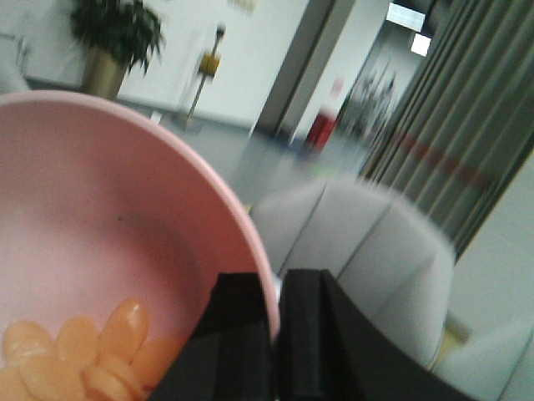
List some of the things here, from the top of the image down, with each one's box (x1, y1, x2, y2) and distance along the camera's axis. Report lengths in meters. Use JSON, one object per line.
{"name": "white chair", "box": [251, 180, 455, 368], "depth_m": 0.886}
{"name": "white chair", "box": [434, 319, 534, 401], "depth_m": 0.752}

